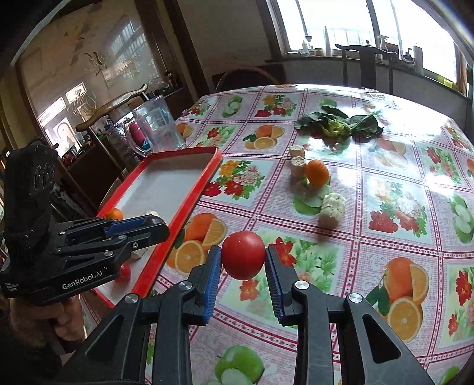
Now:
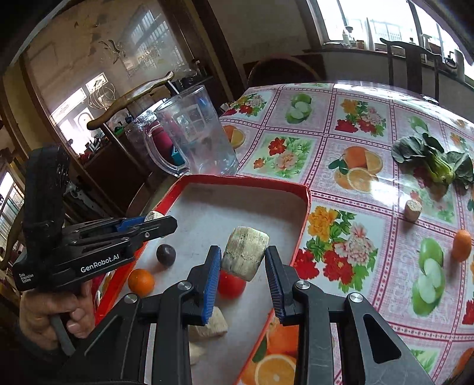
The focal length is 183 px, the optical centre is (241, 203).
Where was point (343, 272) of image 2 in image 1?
[236, 190]
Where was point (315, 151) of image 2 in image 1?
[236, 132]
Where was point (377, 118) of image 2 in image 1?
[290, 104]
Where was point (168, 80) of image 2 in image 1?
[142, 92]
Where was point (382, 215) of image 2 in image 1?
[272, 159]
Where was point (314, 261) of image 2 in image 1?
[219, 186]
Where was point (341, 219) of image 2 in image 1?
[241, 164]
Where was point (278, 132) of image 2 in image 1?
[215, 124]
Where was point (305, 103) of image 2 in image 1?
[237, 103]
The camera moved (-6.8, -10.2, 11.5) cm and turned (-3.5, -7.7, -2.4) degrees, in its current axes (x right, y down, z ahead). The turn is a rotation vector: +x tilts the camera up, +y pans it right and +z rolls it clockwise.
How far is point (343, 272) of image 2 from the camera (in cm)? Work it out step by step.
Match in image 1: (236, 190)
Lens distortion: too large to triangulate
Depth by eye ≈ 14.7 cm
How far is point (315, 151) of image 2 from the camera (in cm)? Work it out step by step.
Match in image 1: (236, 132)
Lens distortion: too large to triangulate
Depth by eye ≈ 26.1 cm
